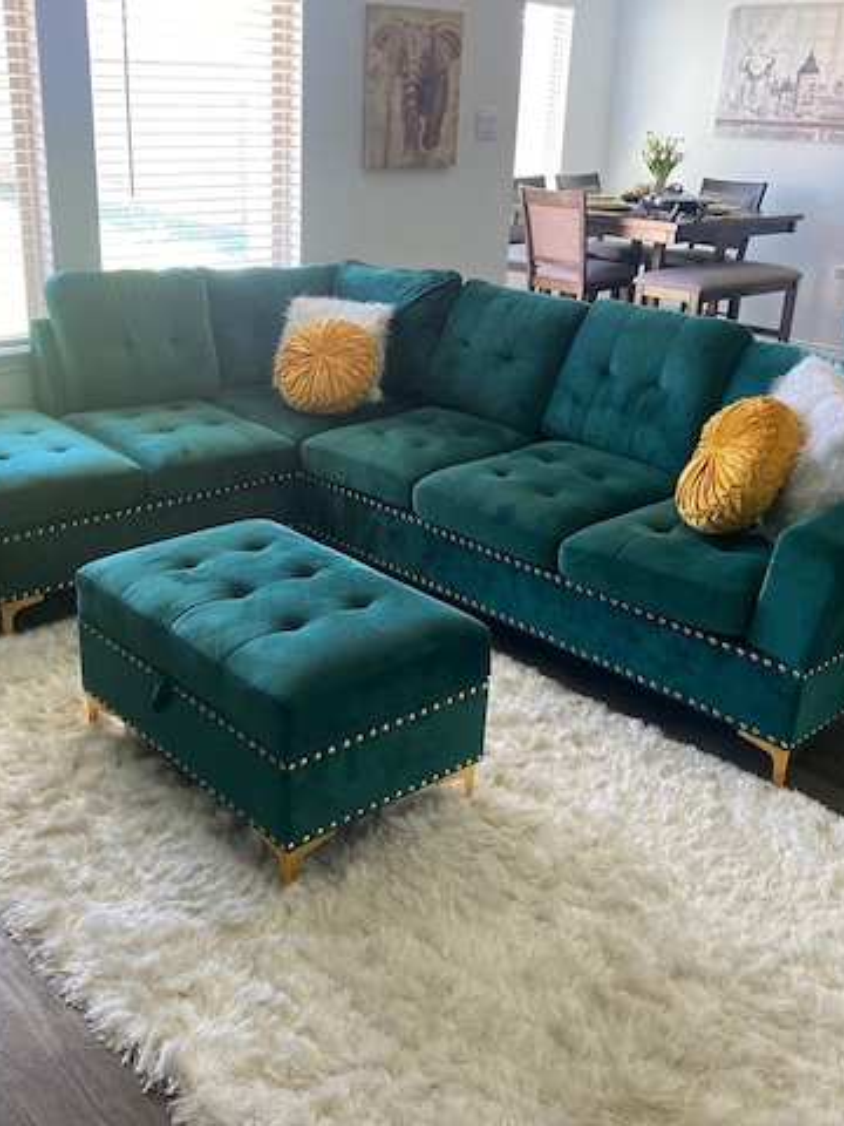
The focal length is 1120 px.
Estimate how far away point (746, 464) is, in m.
2.541
